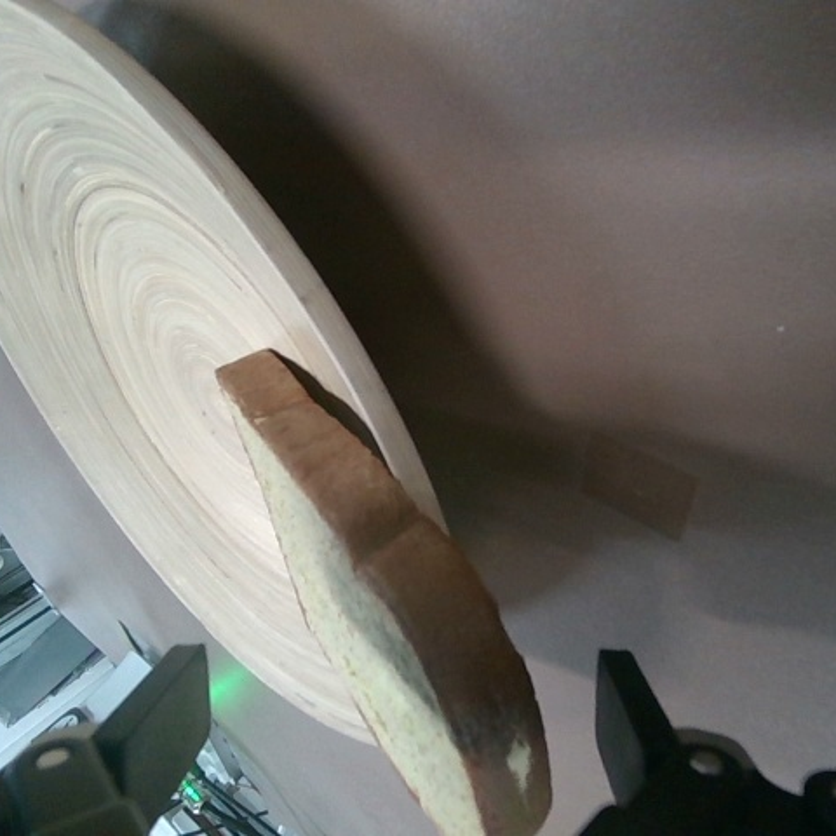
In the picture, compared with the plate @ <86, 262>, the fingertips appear lower.
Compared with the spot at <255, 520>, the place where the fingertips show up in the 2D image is lower.
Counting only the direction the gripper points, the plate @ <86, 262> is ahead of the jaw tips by 5.6 inches.
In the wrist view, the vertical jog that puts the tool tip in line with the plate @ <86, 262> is 4.5 inches up.
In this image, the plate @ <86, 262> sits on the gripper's left.
